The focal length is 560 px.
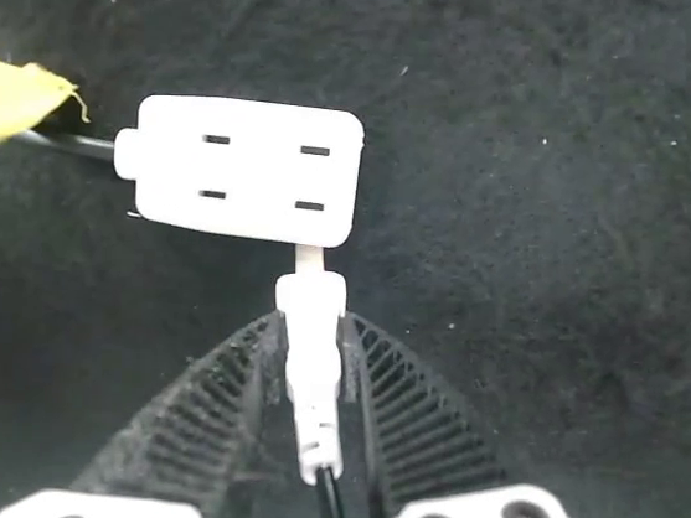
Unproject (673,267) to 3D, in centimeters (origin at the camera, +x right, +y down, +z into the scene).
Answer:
(8.5, 0.2, 14.8)

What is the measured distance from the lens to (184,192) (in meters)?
0.126

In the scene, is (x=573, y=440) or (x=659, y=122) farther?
(x=573, y=440)

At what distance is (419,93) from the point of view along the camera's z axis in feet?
0.449

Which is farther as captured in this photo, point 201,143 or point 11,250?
point 11,250

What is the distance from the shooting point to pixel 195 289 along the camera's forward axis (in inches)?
5.93

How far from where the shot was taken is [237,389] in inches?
3.98

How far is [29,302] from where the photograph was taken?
0.152m

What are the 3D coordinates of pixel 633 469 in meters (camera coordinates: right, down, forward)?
(0.082, 0.060, 0.163)

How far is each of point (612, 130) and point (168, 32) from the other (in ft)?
0.361

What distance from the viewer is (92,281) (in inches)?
5.92

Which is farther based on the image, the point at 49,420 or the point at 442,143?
the point at 49,420

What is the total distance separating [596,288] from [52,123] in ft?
0.475

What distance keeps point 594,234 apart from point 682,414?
2.34 inches

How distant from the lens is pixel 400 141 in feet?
0.459

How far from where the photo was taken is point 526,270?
0.148m

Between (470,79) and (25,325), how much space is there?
0.437 ft

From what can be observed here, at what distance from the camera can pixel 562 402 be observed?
6.20 inches

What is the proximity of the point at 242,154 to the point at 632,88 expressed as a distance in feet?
0.309

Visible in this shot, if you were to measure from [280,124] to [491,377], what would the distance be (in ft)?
0.291

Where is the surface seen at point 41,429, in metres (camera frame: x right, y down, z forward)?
(-0.086, 0.048, 0.161)
